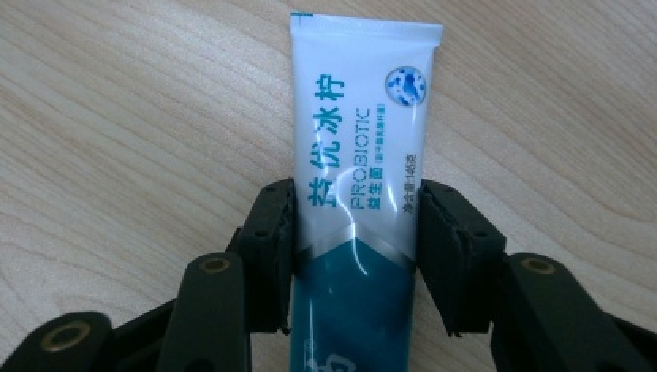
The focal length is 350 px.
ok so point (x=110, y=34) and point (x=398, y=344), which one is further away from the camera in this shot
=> point (x=110, y=34)
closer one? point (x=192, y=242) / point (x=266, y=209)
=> point (x=266, y=209)
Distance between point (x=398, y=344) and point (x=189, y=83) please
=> 3.9 inches
